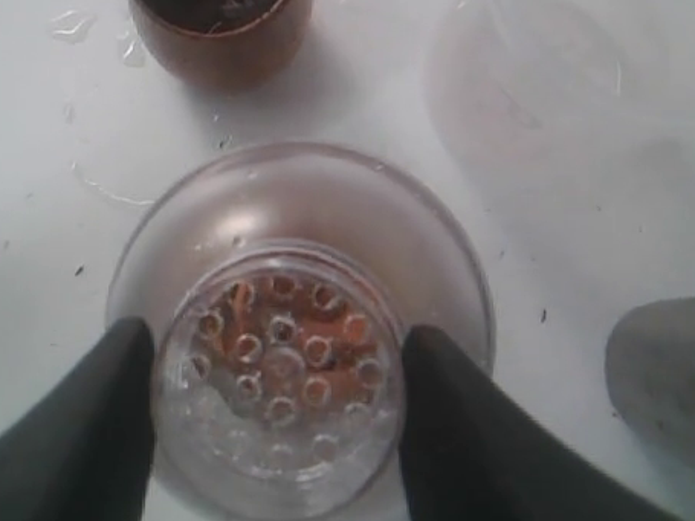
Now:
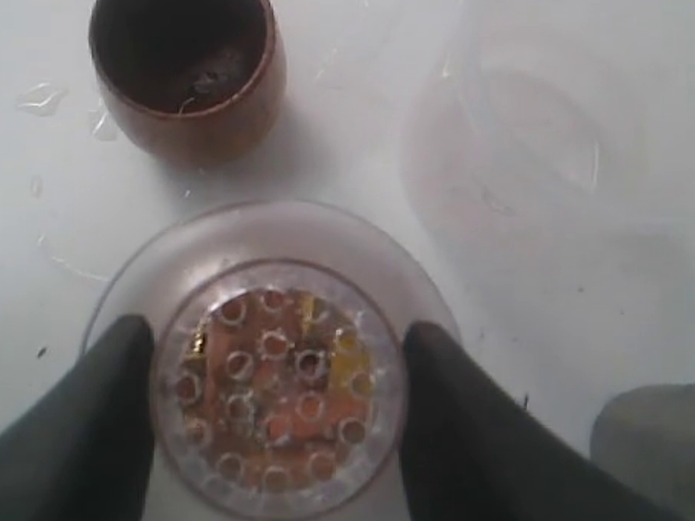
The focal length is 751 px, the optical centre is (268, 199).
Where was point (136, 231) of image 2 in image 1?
[166, 155]
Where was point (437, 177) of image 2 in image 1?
[460, 100]
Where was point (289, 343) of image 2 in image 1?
moved
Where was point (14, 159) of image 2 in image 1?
[46, 86]
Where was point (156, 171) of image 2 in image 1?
[184, 97]
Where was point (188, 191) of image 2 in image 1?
[216, 116]
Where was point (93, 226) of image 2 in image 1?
[125, 151]
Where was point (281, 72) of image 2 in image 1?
out of view
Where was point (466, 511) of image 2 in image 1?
on the gripper
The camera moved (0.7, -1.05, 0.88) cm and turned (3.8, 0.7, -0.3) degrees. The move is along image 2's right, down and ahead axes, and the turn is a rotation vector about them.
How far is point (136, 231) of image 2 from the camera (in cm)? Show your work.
Same point in image 1: (166, 155)
Lens distortion: small
Without the rotation = (166, 155) rotated by (-3.8, -0.7, 0.3) degrees = (157, 204)
Parallax in y = 204 - 231 = -27 px
Pixels from centre = 204 - 199 = 5 px
Depth = (focal length × move down - pixels from centre × move ahead) / parallax = (751 × (-1.05) - 5 × 0.88) / (-27) = (-788.55 - 4.4) / (-27) = -792.95 / (-27) = 29.4 cm
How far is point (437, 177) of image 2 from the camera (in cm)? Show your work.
Same point in image 1: (460, 100)
Lens distortion: small
Without the rotation = (460, 100) rotated by (-3.8, -0.7, 0.3) degrees = (449, 152)
Parallax in y = 152 - 177 = -25 px
Pixels from centre = 152 - 199 = -47 px
Depth = (focal length × move down - pixels from centre × move ahead) / parallax = (751 × (-1.05) - (-47) × 0.88) / (-25) = (-788.55 - (-41.36)) / (-25) = -747.19 / (-25) = 29.9 cm
